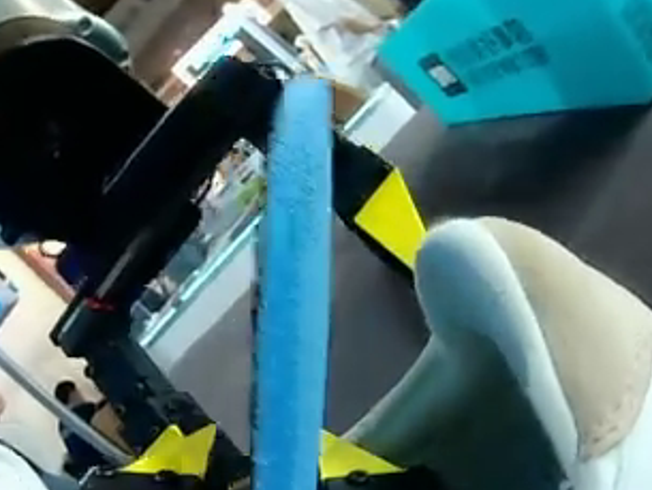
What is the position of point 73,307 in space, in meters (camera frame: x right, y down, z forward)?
(-0.099, 0.024, 0.156)

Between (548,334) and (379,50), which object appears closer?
(548,334)

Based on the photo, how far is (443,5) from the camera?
35.1cm

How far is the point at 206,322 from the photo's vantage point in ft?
3.99

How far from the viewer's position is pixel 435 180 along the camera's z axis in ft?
1.57

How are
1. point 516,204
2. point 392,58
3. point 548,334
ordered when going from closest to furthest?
point 548,334
point 516,204
point 392,58

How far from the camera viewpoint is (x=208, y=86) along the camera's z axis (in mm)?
149

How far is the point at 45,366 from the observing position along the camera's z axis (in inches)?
121.95

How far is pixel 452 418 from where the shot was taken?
3.74 inches

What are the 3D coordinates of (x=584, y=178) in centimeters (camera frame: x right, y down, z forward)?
(17.0, -4.4, 25.7)

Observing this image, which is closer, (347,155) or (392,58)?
(347,155)

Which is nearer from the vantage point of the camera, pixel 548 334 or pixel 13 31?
pixel 548 334

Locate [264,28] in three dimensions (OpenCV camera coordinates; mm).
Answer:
(-353, -1361, 2581)

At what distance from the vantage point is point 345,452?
9.7 centimetres

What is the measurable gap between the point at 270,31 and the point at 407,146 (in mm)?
2315

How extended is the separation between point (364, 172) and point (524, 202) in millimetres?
215

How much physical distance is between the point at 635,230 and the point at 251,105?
0.637 ft

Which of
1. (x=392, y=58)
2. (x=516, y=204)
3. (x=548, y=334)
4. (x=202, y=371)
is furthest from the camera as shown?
(x=202, y=371)

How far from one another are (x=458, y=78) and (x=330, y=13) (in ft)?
4.59

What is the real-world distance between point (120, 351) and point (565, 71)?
13.67 inches

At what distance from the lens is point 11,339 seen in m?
3.09

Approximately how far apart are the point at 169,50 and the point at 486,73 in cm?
654.4

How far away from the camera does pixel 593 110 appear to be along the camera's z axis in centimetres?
30.0
